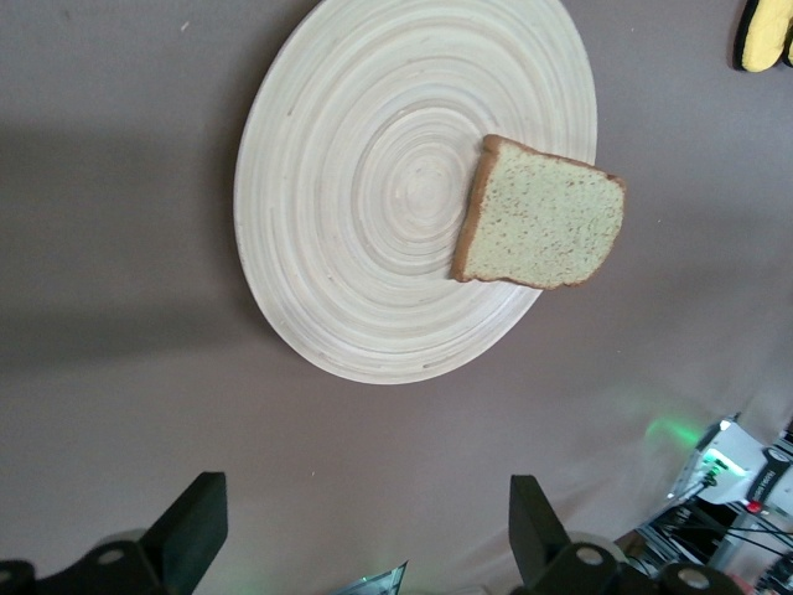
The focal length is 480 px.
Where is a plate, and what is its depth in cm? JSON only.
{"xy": [381, 96], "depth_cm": 30.5}
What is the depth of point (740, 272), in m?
0.801
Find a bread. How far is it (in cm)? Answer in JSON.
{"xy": [543, 217], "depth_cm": 39.1}
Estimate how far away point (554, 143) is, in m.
0.389
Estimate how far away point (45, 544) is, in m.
0.328
